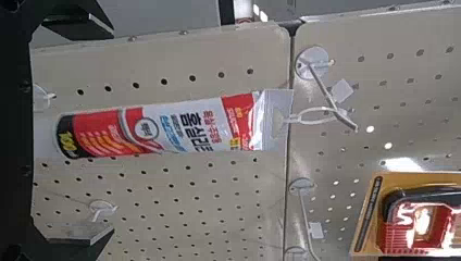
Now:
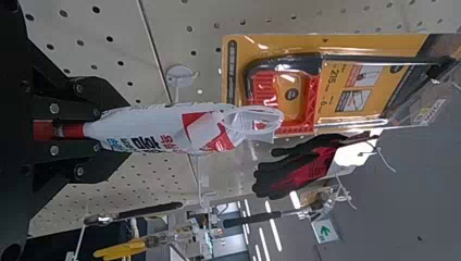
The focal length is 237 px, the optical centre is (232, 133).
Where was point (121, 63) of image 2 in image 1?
[256, 177]
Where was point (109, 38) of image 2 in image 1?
[254, 159]
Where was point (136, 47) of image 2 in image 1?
[273, 166]
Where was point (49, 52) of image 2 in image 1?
[207, 169]
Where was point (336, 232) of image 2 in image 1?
out of view
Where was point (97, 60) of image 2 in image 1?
[239, 174]
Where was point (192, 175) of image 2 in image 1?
out of view
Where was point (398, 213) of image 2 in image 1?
out of view
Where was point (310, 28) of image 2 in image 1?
[425, 151]
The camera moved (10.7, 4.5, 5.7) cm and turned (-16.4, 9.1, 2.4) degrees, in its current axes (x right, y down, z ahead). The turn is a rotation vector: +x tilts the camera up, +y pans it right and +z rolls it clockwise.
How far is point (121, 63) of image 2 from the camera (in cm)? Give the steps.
Same point in image 1: (256, 177)
Lens distortion: small
With the camera's turn undone = (256, 177) rotated by (16.4, -9.1, -2.4) degrees = (218, 108)
Disparity in x = 218 - 121 = 97 px
Pixels from centre = 218 - 232 = -14 px
Depth = (focal length × move right - pixels from centre × move ahead) / disparity = (237 × 10.7 - (-14) × 5.7) / 97 = (2535.9 - (-79.8)) / 97 = 2615.7 / 97 = 27.0 cm
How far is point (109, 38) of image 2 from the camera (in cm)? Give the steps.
Same point in image 1: (254, 159)
Lens distortion: small
With the camera's turn undone = (254, 159) rotated by (16.4, -9.1, -2.4) degrees = (216, 90)
Disparity in x = 216 - 109 = 107 px
Pixels from centre = 216 - 232 = -16 px
Depth = (focal length × move right - pixels from centre × move ahead) / disparity = (237 × 10.7 - (-16) × 5.7) / 107 = (2535.9 - (-91.2)) / 107 = 2627.1 / 107 = 24.6 cm
